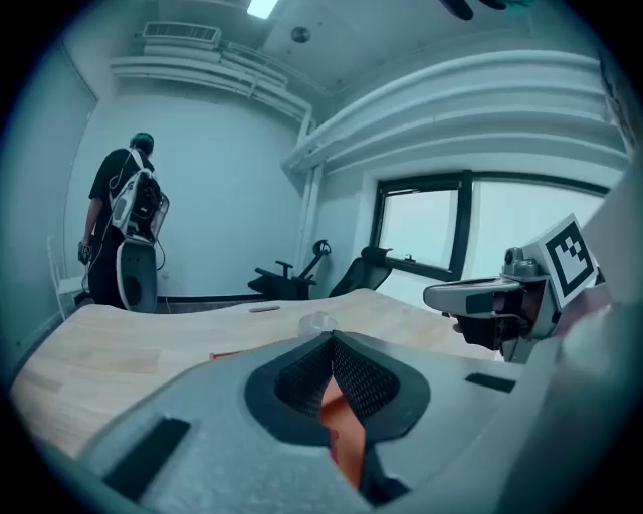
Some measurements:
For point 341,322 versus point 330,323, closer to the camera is point 330,323.
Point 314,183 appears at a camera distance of 1.7 m.
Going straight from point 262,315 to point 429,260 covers 1.4 m.
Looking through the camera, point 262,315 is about 0.5 m away.
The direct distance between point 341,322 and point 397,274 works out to 1.1 m.
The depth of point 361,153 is 1.4 m.
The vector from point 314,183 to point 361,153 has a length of 0.6 m.
